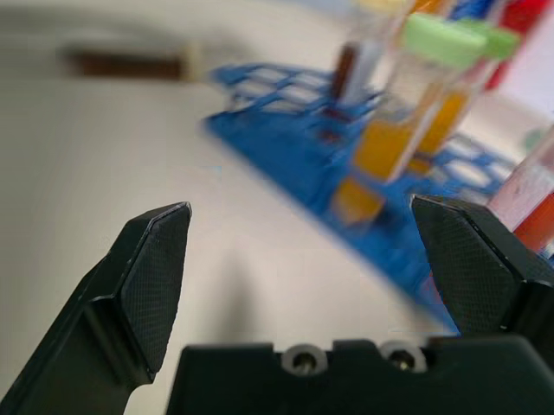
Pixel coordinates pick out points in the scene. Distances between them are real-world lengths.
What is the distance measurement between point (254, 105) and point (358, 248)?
11.3 cm

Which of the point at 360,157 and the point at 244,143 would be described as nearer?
the point at 360,157

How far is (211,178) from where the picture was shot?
0.211 m

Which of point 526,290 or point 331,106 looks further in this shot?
point 331,106

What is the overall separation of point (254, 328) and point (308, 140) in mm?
103

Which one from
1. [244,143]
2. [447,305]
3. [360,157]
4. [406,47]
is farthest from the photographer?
[244,143]

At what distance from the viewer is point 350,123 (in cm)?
22.8

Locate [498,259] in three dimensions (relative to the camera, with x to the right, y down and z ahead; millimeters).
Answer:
(45, 10, 67)

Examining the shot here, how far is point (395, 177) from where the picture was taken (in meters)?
0.178

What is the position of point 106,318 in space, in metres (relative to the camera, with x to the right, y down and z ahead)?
(-0.030, 0.020, 0.061)

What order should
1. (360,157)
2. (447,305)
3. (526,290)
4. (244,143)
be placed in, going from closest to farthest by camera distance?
(526,290) < (447,305) < (360,157) < (244,143)

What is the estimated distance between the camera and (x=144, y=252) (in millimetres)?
70

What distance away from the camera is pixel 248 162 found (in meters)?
0.227

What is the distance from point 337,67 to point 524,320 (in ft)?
0.676

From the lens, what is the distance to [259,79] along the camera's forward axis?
0.801 ft

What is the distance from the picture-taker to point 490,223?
0.246ft

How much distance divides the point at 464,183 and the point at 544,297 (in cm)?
15.6

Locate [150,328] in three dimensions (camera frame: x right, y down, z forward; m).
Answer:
(-0.026, 0.025, 0.071)

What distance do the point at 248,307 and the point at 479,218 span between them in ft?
0.332

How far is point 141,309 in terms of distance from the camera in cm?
6.8

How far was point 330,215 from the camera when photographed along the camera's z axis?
0.644ft

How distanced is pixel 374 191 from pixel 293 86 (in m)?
0.140

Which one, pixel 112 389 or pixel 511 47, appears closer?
pixel 112 389
